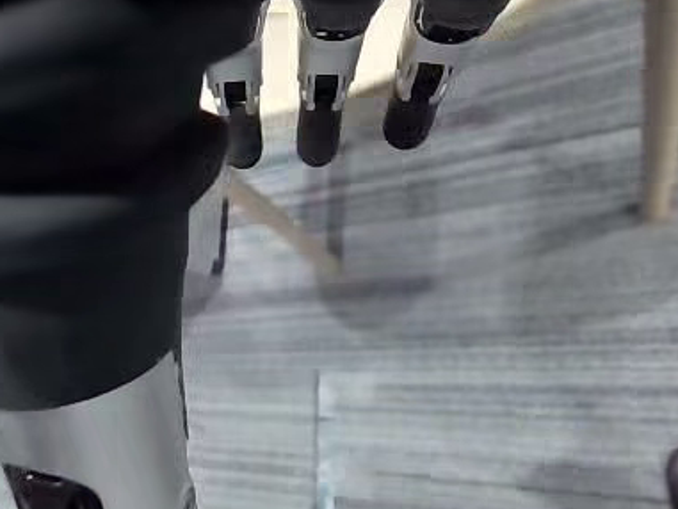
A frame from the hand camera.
Question: From where this photo was taken, how far away is pixel [171, 358]? Measure in millimeters. Digits only.
Answer: 72

Question: Is the camera more than 800 mm away from the wooden chair leg near [671, 38]? Answer yes or no.
Answer: No.

Question: Find the distance between pixel [399, 408] and the camera. Measure in millimeters. Digits only.
Answer: 644

Question: How far back from the lens is pixel [630, 495]? Measure in millimeters. Digits only.
Answer: 540

